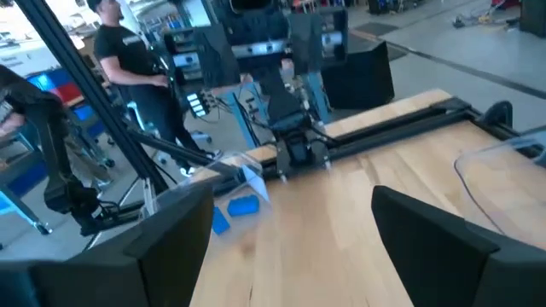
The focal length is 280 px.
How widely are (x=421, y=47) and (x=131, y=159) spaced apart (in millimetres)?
3995

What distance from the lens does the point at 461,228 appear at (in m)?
0.070

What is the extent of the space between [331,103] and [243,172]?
2315 millimetres

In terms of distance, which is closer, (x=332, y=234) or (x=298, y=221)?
(x=332, y=234)

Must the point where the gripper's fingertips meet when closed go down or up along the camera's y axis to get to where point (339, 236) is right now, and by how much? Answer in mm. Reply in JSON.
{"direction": "down", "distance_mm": 122}

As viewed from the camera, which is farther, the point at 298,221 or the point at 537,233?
the point at 298,221

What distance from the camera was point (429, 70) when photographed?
291.2 cm

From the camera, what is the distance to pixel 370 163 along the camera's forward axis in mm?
590

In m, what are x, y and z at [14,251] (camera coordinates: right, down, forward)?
(-2.527, 0.989, 2.691)

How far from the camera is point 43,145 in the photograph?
0.669 m

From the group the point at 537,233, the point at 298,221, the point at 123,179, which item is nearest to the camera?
the point at 537,233

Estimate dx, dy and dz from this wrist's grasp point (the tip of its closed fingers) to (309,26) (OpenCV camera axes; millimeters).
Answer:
(26, -142, 162)

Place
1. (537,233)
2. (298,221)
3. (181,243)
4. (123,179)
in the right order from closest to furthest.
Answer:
1. (181,243)
2. (537,233)
3. (298,221)
4. (123,179)

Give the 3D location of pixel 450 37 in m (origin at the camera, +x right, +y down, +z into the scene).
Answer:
(2.335, -1.494, 3.558)

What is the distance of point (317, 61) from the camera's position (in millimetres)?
284

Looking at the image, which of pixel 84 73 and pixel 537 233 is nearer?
pixel 537 233

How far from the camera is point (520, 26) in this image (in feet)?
9.812

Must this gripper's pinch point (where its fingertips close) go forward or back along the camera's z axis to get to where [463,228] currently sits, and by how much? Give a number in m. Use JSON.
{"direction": "back", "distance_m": 0.039}

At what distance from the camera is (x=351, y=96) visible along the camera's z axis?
2.622 meters

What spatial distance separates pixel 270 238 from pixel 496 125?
0.484 m

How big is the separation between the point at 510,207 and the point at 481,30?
408.0 cm

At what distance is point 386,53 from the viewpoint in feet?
8.017

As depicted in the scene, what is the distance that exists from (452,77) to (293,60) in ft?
9.648

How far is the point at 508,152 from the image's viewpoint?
0.473 meters

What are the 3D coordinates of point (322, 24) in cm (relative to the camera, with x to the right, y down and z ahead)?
(5.3, -13.2, 28.5)

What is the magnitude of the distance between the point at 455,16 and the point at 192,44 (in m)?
5.261

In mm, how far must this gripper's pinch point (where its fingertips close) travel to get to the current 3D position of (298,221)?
427
